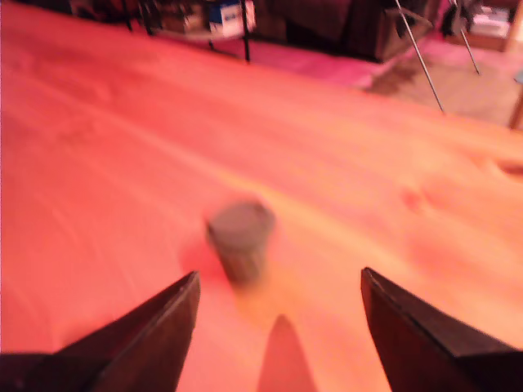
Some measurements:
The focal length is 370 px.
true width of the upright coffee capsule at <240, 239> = 29 millimeters
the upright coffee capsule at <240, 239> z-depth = 167 millimeters
